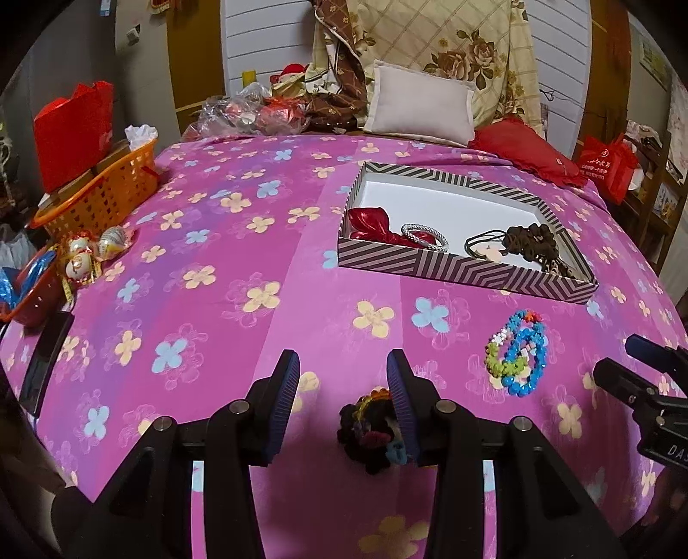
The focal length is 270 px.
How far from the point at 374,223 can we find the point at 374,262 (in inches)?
2.09

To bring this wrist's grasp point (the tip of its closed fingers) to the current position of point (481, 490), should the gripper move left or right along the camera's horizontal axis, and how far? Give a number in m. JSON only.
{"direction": "right", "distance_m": 0.032}

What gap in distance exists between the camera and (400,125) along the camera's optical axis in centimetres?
77.2

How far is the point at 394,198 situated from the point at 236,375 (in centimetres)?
32.4

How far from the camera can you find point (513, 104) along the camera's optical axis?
69.6 centimetres

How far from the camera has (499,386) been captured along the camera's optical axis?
179mm

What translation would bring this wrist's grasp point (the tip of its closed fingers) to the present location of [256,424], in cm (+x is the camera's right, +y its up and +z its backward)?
(-2.7, -0.7, 5.9)

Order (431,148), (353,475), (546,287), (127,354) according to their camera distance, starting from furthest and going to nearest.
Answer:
1. (431,148)
2. (546,287)
3. (127,354)
4. (353,475)

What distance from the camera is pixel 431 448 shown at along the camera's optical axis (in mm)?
63

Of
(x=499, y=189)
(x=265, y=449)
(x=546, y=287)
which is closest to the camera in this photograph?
(x=265, y=449)

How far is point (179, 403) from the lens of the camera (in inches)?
6.56

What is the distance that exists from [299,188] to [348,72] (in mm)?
716

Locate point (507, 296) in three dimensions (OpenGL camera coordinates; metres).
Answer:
(0.177, -0.008, -0.248)

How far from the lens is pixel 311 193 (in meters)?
0.39

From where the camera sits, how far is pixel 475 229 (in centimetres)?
32.9

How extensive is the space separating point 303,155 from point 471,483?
59.9 centimetres

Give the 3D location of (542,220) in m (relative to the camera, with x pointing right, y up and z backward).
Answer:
(0.341, 0.118, -0.352)

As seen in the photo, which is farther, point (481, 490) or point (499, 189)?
point (499, 189)

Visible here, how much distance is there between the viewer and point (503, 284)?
245 mm

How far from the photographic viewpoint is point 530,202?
1.208 feet

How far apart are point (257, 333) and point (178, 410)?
0.10 m

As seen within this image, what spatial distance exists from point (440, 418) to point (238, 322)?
19.9 centimetres

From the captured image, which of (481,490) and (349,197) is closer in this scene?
(481,490)

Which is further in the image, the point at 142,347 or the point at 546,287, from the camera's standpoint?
the point at 546,287

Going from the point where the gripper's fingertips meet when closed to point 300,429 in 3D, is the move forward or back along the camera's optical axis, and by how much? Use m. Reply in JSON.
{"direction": "forward", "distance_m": 0.032}

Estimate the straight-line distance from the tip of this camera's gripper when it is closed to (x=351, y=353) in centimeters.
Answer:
7.7

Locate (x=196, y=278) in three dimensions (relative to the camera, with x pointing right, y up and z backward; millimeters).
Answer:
(-166, 12, -264)
